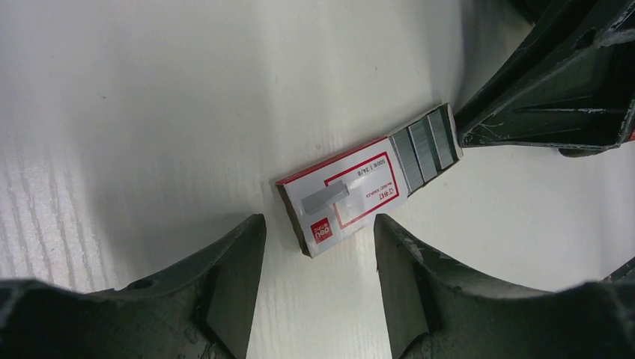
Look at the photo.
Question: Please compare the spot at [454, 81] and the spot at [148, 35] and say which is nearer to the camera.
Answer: the spot at [148, 35]

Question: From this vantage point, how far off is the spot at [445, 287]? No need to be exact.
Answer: approximately 0.07 m

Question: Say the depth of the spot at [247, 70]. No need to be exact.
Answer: approximately 0.15 m

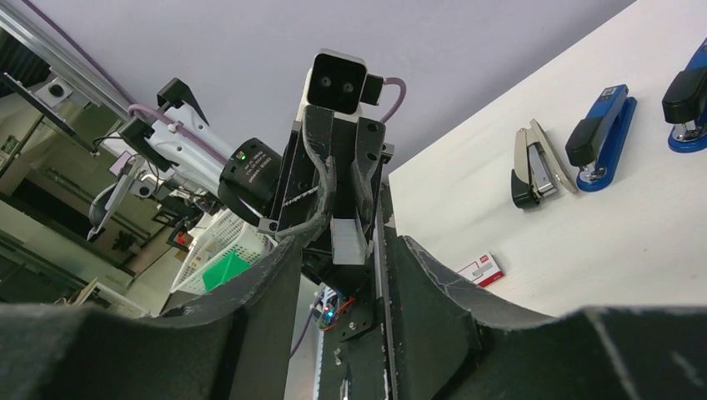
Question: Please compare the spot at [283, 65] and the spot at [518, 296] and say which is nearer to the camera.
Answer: the spot at [518, 296]

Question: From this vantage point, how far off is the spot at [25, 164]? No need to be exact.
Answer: approximately 4.60 m

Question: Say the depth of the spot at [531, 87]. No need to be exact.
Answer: approximately 0.64 m

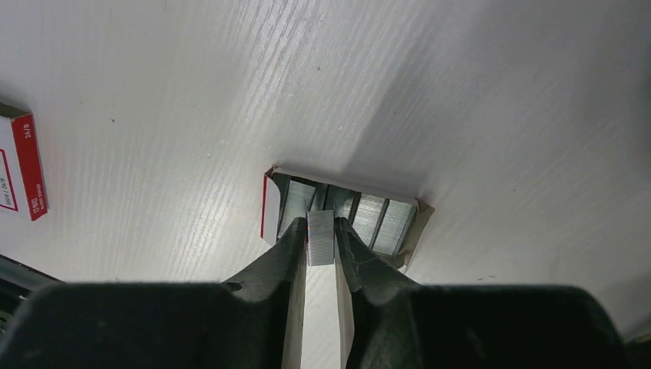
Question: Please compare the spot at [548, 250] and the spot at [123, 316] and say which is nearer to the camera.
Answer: the spot at [123, 316]

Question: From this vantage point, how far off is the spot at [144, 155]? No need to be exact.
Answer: approximately 0.17 m

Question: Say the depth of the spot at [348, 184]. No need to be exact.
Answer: approximately 0.15 m

